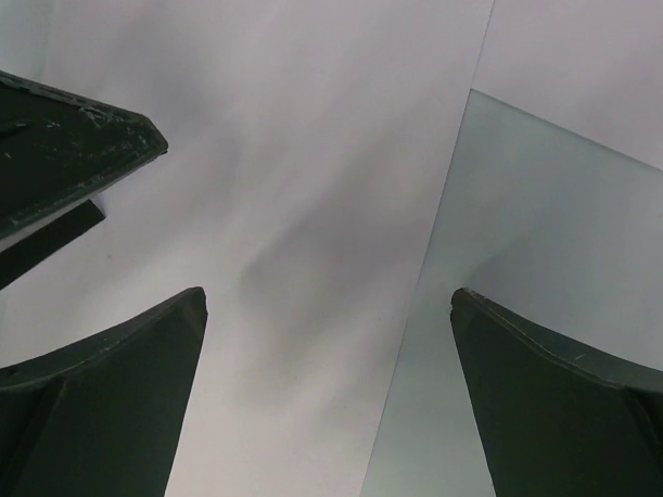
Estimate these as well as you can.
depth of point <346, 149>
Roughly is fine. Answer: 17 cm
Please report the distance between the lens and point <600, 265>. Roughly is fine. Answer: 14 cm
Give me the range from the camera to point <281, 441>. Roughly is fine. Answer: 18 cm
